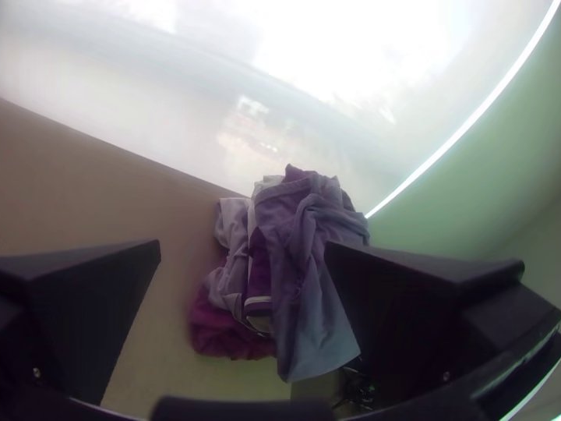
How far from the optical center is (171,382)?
34.3cm

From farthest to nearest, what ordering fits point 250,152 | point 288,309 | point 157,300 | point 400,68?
point 250,152, point 400,68, point 157,300, point 288,309

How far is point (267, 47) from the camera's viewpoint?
471 millimetres

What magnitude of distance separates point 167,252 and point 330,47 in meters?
0.52

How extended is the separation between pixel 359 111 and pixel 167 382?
0.68 metres

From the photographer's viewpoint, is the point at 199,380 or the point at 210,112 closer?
the point at 199,380

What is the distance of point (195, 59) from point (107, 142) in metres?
0.28

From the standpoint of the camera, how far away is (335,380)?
1446mm

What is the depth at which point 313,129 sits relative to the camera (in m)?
0.63

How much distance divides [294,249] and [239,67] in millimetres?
394

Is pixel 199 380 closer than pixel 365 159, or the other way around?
pixel 199 380

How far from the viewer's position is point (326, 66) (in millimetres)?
504

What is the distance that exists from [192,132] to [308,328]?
53.3 cm

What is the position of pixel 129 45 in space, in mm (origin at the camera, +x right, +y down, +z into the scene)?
(-325, -359, 436)

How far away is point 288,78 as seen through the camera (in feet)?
1.73

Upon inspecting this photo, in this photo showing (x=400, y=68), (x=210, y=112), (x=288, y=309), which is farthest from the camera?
(x=210, y=112)

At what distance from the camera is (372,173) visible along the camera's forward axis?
74.6 centimetres

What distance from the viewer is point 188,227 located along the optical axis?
511 mm

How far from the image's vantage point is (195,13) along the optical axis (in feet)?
1.32

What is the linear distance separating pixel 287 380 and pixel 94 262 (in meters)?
0.36

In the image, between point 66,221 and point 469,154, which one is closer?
point 66,221

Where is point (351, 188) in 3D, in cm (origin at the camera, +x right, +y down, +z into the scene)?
(21.6, -6.4, 79.6)

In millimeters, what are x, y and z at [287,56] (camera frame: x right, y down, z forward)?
(22, -314, 487)
